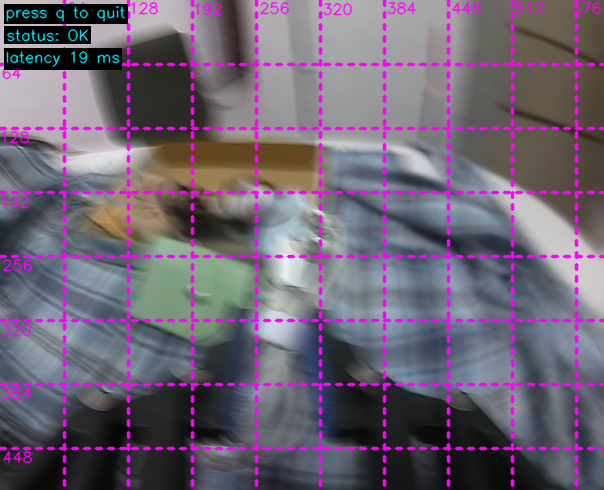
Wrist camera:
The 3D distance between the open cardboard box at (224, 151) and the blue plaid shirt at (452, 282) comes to 30.3 cm.
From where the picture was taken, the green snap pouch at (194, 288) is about 21.8 cm away.
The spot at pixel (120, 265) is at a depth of 27.5 cm.
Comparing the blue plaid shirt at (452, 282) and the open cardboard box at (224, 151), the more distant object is the open cardboard box.
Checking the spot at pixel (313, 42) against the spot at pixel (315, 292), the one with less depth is the spot at pixel (315, 292).
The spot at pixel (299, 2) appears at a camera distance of 99.6 cm.
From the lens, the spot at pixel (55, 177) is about 31.9 cm away.
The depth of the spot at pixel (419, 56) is 106.3 cm.
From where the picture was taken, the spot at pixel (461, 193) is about 28.3 cm away.
